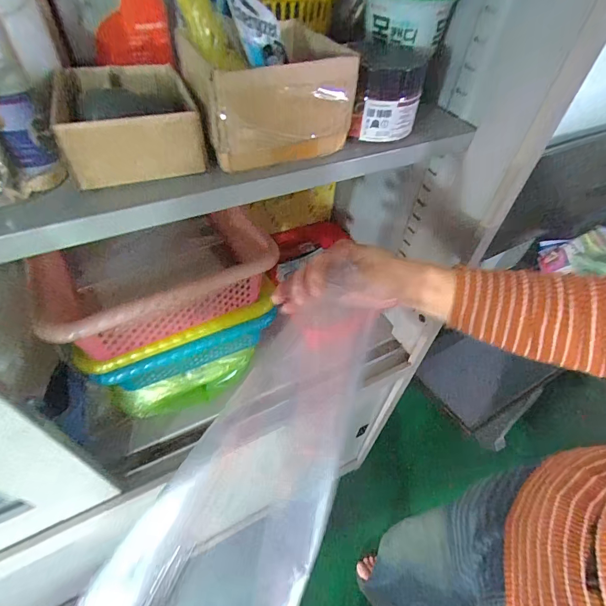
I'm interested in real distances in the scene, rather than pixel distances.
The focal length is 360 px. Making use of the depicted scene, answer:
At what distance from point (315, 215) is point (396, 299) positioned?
0.464m

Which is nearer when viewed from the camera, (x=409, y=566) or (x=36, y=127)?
(x=36, y=127)

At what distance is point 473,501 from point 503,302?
28.7cm

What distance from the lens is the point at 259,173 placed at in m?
0.331

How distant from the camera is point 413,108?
0.360m

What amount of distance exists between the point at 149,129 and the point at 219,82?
6.4 centimetres

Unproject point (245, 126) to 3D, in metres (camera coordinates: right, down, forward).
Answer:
(-0.047, -0.142, 0.288)

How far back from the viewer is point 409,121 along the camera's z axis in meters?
0.367

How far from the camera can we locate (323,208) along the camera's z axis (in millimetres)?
760

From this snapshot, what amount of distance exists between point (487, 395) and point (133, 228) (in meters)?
0.948

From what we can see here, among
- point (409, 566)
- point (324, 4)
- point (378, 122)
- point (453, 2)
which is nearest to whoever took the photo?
point (378, 122)

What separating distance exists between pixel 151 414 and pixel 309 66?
1.641ft

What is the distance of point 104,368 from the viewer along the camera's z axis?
409mm

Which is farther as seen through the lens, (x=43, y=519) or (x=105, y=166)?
(x=43, y=519)

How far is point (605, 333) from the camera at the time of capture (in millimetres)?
318

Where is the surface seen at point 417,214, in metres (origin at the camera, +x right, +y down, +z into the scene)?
(0.173, -0.135, 0.543)

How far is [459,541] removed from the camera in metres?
0.451

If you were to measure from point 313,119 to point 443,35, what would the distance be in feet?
0.776

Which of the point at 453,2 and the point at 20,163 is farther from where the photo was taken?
the point at 453,2

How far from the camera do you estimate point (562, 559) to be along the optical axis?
11.37 inches

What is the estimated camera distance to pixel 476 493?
0.462m

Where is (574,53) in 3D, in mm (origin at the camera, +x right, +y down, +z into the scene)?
(235, -217, 310)

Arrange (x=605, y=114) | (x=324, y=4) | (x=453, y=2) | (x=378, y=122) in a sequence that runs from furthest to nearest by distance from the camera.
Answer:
(x=605, y=114) > (x=324, y=4) > (x=453, y=2) > (x=378, y=122)
